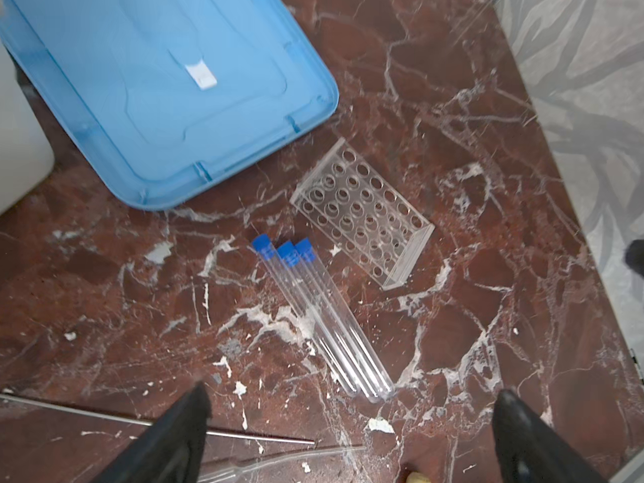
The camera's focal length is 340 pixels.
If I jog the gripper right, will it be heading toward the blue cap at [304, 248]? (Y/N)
N
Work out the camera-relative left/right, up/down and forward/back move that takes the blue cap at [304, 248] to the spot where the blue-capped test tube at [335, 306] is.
right 2.9 cm, down 5.2 cm, forward 0.0 cm
